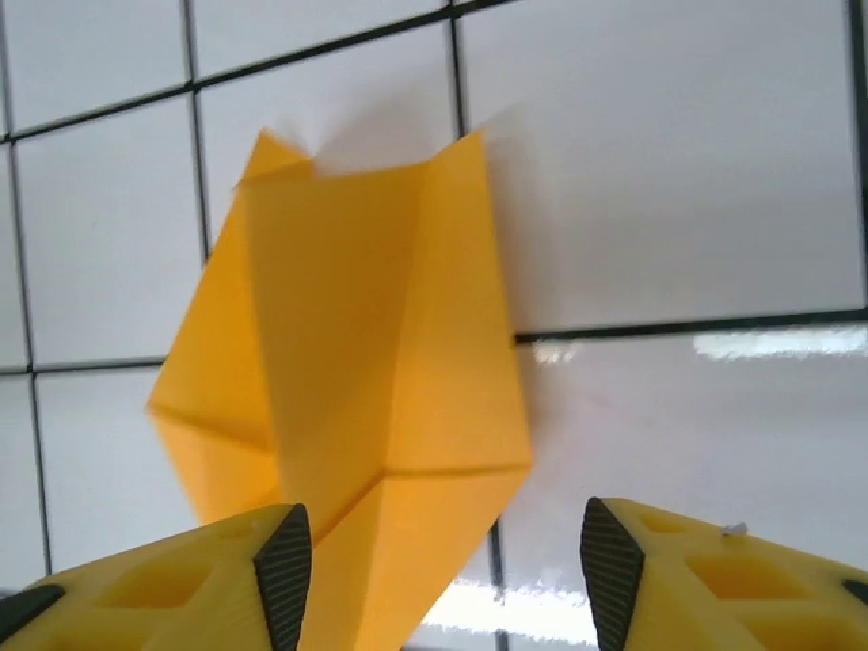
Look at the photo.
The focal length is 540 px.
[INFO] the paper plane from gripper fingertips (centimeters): 7
